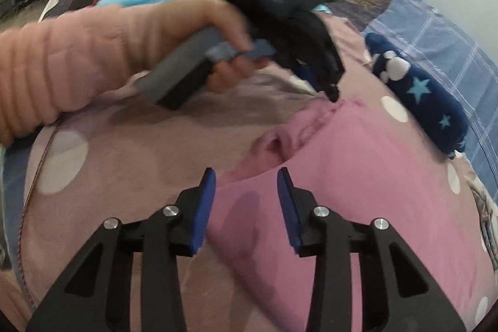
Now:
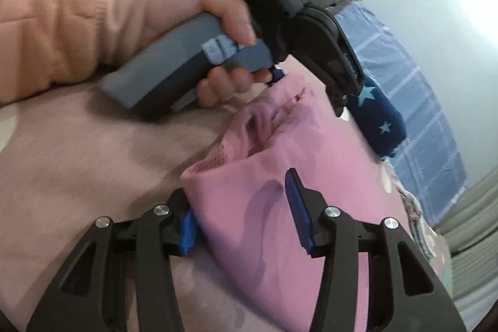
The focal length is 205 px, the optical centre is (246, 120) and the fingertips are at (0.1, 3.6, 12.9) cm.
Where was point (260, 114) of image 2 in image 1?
[285, 134]
